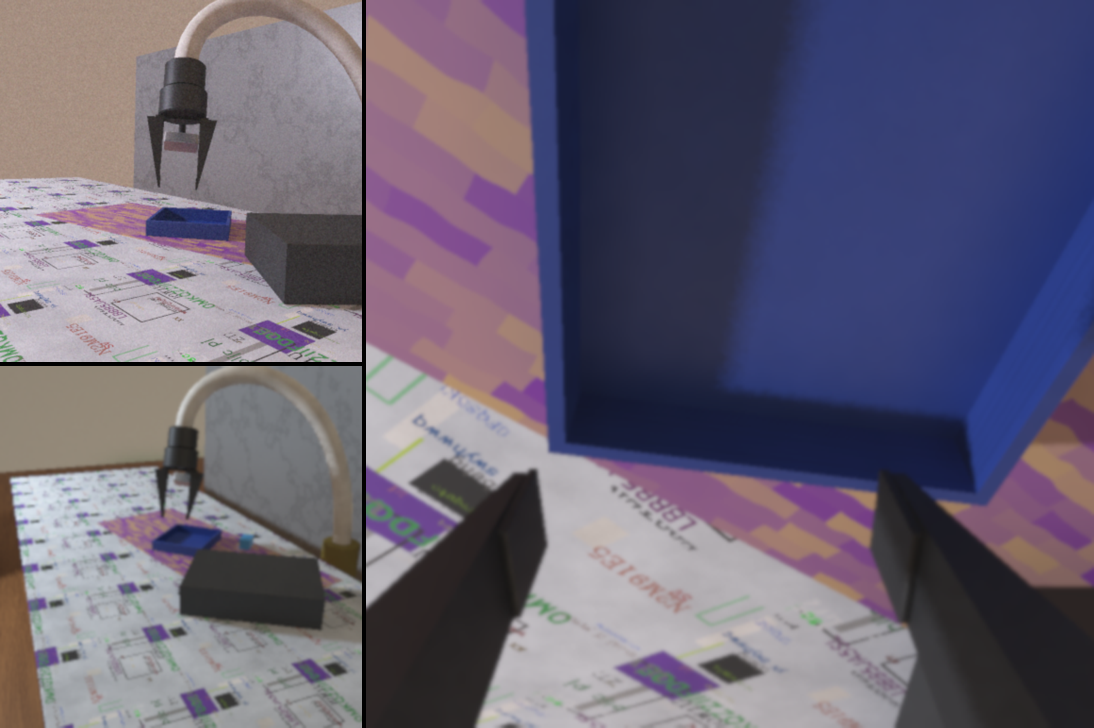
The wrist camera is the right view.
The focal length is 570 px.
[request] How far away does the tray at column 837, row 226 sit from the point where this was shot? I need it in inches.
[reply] 5.8 inches
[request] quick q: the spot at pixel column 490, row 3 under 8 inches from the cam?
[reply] yes
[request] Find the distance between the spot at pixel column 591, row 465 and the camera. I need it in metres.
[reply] 0.209 metres
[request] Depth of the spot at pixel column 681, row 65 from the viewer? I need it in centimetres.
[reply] 12.4 centimetres
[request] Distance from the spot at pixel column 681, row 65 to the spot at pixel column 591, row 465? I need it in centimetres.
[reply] 13.9 centimetres
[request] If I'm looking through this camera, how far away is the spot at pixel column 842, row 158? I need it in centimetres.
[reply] 13.7 centimetres
